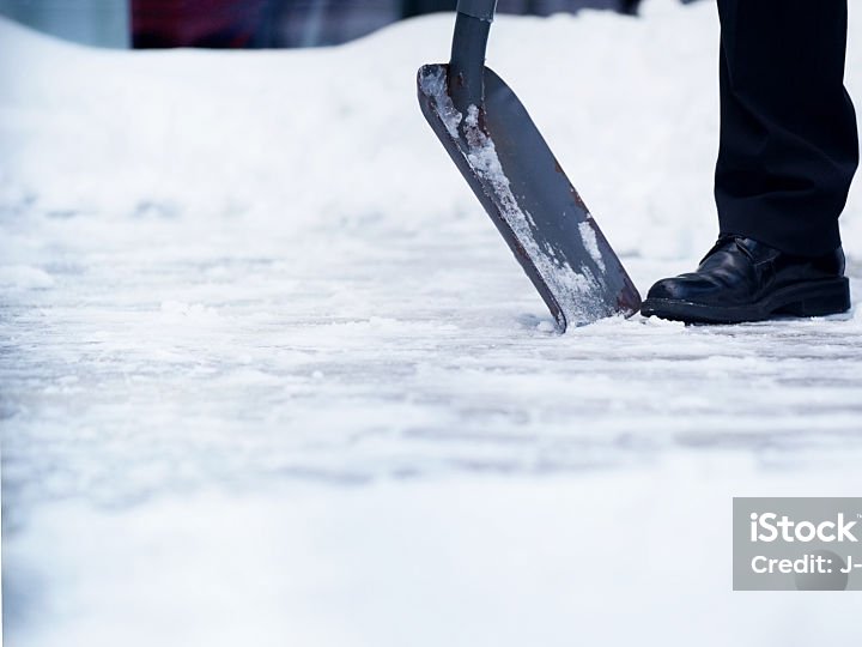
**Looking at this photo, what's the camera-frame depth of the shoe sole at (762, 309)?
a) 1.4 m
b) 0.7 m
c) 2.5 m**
c

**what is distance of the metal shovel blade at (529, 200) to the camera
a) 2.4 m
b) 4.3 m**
a

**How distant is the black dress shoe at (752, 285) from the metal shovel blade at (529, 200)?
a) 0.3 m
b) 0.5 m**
a

